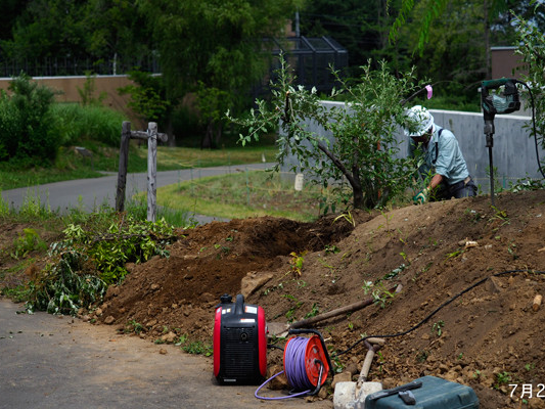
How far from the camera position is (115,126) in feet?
87.6

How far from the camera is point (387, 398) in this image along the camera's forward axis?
15.7 ft

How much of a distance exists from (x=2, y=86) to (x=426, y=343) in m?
28.9

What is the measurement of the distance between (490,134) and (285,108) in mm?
2709

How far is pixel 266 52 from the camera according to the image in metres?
34.7

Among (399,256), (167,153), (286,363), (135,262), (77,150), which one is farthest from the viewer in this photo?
(167,153)

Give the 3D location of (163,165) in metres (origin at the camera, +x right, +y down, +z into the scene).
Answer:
(-3.81, -1.37, 26.95)

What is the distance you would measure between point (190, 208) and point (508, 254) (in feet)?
31.7

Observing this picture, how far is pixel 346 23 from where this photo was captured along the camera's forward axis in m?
56.0

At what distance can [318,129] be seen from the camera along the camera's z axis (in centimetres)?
1749

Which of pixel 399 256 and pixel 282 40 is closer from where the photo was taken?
pixel 399 256

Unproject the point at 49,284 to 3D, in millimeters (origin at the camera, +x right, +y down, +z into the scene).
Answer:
(-2571, 926, 8935)

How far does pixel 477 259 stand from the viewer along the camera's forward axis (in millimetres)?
6403

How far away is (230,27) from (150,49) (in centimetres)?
682

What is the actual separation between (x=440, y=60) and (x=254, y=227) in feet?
95.8

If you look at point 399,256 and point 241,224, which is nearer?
point 399,256

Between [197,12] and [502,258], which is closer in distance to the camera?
[502,258]

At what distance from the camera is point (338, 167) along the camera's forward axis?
9045 millimetres

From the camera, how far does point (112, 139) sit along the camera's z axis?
87.3 ft

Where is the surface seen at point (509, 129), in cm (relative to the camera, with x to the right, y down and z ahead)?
(365, -116, 1183)

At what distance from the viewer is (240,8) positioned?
3240 cm

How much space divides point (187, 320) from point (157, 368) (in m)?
1.19

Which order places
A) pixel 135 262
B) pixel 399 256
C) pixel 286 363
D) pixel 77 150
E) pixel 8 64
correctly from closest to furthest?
1. pixel 286 363
2. pixel 399 256
3. pixel 135 262
4. pixel 77 150
5. pixel 8 64
